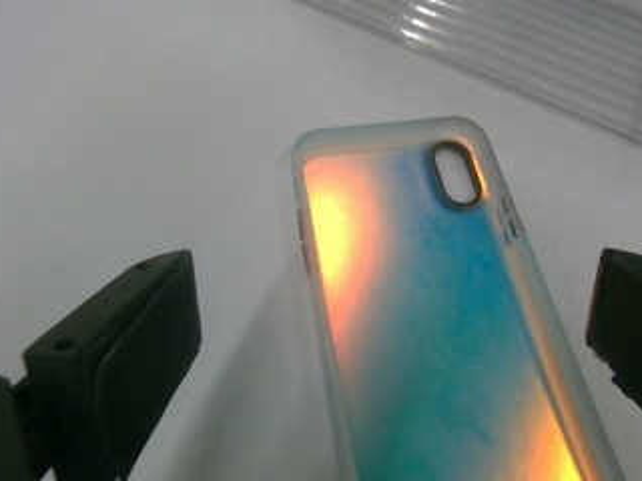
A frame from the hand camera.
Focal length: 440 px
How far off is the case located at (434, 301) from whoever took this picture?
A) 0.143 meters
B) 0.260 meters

A) 0.143 meters

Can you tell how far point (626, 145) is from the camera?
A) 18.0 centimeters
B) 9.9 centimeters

A) 18.0 centimeters

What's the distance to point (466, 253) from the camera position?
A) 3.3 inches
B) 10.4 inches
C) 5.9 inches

C) 5.9 inches

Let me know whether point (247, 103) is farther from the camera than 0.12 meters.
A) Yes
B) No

A) Yes

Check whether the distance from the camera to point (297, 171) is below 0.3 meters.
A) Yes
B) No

A) Yes

